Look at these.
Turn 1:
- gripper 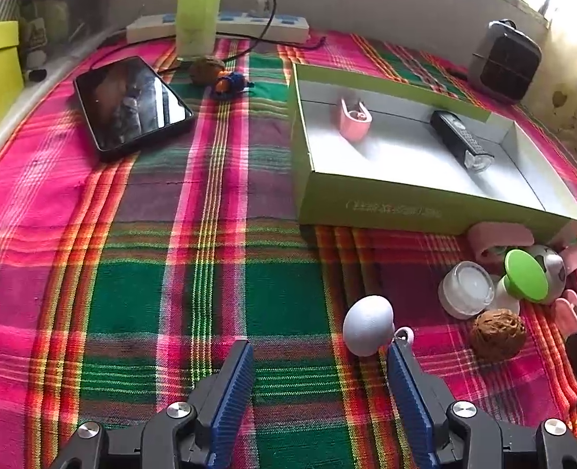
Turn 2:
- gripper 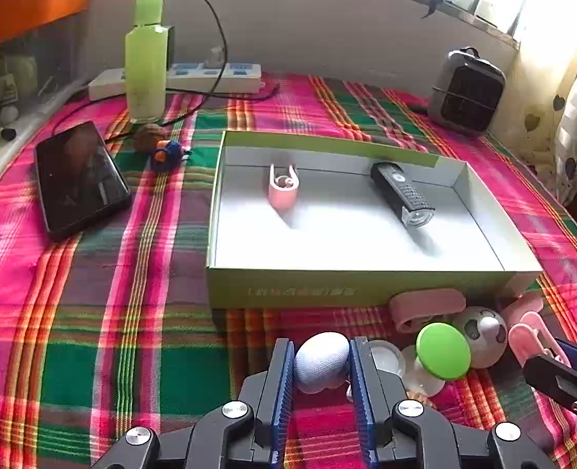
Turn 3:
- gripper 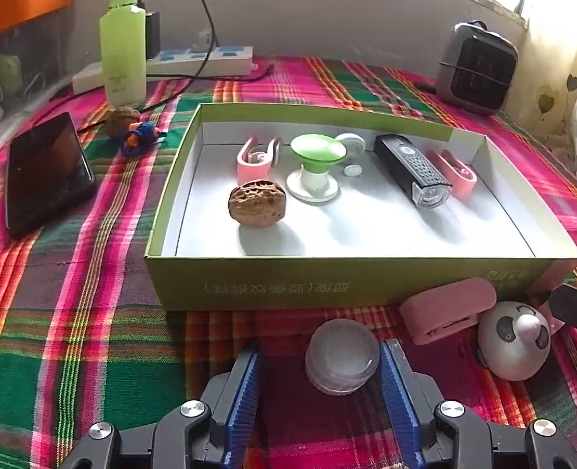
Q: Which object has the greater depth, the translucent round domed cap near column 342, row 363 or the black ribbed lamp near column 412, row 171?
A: the black ribbed lamp
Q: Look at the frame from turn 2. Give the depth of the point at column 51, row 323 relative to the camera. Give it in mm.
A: about 150 millimetres
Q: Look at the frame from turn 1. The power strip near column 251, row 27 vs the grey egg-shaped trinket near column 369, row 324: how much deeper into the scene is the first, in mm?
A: about 246 millimetres
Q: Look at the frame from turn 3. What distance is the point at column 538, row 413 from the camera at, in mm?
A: about 104 millimetres
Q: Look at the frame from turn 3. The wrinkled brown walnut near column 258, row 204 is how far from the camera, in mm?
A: about 156 millimetres
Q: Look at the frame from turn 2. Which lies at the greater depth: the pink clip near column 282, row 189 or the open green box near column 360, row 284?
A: the pink clip
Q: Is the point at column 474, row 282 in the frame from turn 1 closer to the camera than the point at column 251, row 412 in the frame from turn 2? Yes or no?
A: no
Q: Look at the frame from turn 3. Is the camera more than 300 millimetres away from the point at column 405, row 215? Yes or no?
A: no
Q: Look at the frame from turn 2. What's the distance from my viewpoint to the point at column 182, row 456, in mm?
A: about 59 millimetres
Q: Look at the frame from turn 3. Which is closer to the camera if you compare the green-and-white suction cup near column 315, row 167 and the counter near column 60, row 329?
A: the counter
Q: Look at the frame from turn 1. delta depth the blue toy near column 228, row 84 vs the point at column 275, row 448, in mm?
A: about 143 millimetres
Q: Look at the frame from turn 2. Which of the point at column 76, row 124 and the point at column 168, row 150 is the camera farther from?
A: the point at column 76, row 124
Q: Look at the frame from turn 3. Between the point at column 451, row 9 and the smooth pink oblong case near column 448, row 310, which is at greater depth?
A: the point at column 451, row 9
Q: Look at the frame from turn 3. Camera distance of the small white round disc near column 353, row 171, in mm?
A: about 212 millimetres
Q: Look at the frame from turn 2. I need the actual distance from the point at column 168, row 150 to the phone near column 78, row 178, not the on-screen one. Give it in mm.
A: about 84 millimetres
